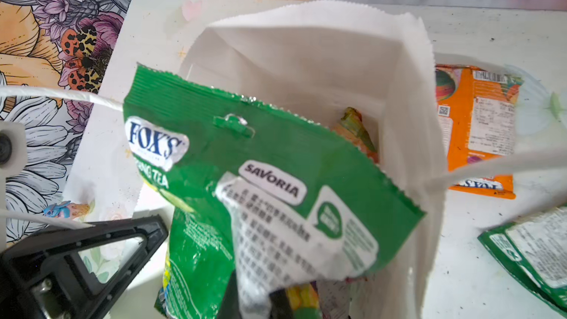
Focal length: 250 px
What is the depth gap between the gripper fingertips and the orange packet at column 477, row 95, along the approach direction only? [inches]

That'd be 8.8 inches.

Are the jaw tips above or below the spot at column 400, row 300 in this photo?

In the photo, the jaw tips are above the spot at column 400, row 300.

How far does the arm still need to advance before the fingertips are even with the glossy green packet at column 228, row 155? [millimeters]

16 millimeters or so.

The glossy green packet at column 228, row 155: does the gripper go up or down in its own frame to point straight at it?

It's up.

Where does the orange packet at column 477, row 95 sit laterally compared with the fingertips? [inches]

Roughly 10.5 inches right.

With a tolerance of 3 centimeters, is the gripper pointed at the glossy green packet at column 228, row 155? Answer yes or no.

No

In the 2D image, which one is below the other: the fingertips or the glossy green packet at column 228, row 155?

The fingertips appear below the glossy green packet at column 228, row 155 in the 2D image.

